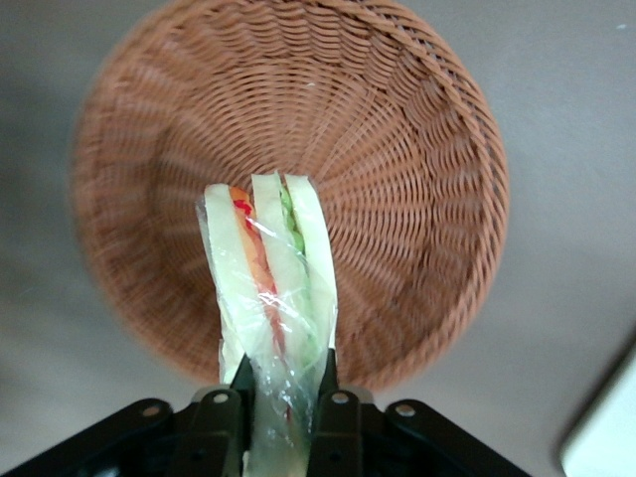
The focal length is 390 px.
depth at the sandwich at (x=270, y=277):
144 millimeters
depth of pixel (x=304, y=418):
131 millimeters
pixel (x=418, y=355) depth estimate:
276 millimeters
distance pixel (x=91, y=312) to the sandwich at (x=270, y=277):
290 millimeters
pixel (x=271, y=345) z-depth:
137 millimeters
closer one (pixel (x=526, y=147), pixel (x=88, y=380)):
pixel (x=526, y=147)
